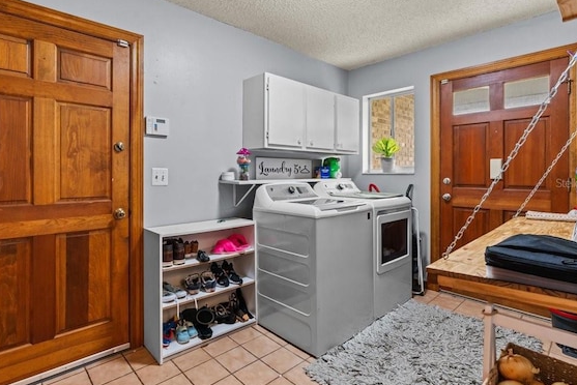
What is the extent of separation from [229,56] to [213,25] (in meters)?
0.26

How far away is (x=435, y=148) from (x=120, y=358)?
3.17 m

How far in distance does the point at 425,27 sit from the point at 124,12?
2390mm

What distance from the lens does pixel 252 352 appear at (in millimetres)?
2164

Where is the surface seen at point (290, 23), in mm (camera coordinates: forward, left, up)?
(2617, -14, 1419)

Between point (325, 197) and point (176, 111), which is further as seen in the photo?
point (325, 197)

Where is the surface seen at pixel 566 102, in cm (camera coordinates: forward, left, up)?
(257, -218, 71)

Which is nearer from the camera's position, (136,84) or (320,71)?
(136,84)

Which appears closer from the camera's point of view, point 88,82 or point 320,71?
point 88,82

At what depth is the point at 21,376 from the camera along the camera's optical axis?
1758 millimetres

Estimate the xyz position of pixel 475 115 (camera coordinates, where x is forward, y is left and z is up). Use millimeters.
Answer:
(2990, -1730, 718)

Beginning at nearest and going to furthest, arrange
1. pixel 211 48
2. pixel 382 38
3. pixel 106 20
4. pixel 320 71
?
pixel 106 20
pixel 211 48
pixel 382 38
pixel 320 71

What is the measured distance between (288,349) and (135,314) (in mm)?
1079

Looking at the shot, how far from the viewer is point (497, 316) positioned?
44.0 inches

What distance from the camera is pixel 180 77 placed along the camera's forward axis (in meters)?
2.34

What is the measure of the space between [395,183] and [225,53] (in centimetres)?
219

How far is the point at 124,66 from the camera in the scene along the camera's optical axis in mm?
2066

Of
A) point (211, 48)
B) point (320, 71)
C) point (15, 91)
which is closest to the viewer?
point (15, 91)

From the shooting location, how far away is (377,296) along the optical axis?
102 inches

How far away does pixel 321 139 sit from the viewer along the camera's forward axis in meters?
3.02

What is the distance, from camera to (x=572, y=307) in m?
0.82

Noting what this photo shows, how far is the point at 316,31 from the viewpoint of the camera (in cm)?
278

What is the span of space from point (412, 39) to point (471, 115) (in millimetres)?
899
